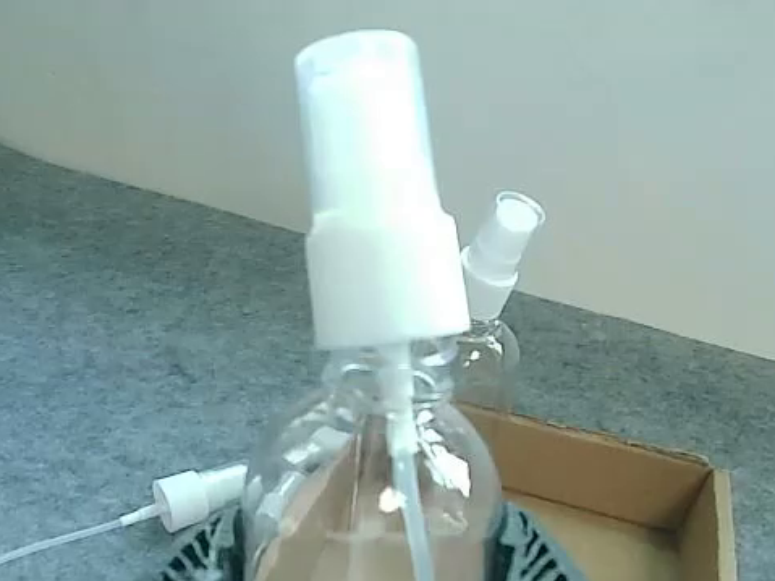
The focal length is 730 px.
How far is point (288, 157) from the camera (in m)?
0.531
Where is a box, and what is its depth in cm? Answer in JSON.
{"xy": [641, 513], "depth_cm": 31.7}
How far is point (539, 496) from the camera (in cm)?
33.1
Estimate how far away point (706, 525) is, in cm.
28.2
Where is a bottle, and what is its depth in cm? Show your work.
Location: (491, 355)
Edges: (473, 403), (510, 191)
Apparent span = √((510 − 473)² + (403 − 191)²) = 215 px
Actual span ≈ 8.1 cm
Distance from the camera = focal length × actual span ÷ apparent span = 730 × 8.1 ÷ 215 = 27.5 cm
